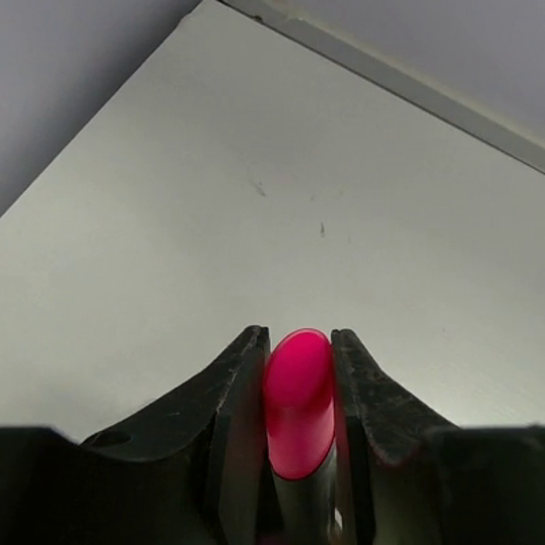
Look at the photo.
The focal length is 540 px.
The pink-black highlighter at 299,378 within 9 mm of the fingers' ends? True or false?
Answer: False.
